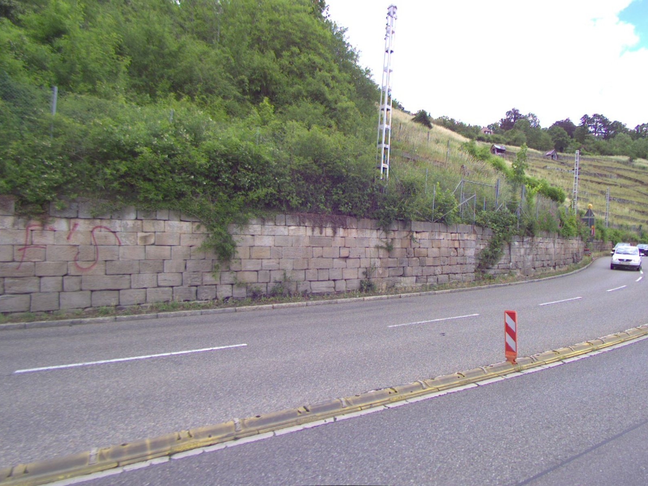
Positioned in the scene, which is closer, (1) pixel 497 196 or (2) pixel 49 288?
(2) pixel 49 288

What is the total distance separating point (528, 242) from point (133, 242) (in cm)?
1700

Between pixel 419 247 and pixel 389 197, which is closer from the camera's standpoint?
pixel 389 197

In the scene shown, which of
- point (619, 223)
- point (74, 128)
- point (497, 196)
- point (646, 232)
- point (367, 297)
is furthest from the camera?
point (646, 232)

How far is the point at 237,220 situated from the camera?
10.1 m

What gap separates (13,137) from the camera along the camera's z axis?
27.1ft

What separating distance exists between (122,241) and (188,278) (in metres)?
1.58

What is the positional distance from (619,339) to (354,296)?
6.42 m

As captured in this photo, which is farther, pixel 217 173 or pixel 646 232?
pixel 646 232

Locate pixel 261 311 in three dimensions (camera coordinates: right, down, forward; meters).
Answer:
(-1.45, 1.55, 9.48)

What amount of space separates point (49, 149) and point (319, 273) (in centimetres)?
671

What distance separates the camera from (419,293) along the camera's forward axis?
12239 mm

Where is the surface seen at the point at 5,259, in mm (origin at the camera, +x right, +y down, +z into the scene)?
(-6098, 308, 8052)

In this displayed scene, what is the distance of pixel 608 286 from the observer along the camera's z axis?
14.7 meters

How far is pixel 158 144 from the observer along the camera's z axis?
9.27 metres

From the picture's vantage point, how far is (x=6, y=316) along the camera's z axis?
794 centimetres

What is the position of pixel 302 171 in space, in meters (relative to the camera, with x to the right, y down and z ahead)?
(-0.61, -2.01, 11.69)

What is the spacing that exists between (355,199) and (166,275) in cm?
564

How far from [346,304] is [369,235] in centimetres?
276

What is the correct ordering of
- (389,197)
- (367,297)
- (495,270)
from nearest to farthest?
(367,297) → (389,197) → (495,270)

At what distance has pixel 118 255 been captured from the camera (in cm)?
895

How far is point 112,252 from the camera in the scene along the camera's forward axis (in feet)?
29.1

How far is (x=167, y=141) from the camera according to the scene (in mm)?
9327
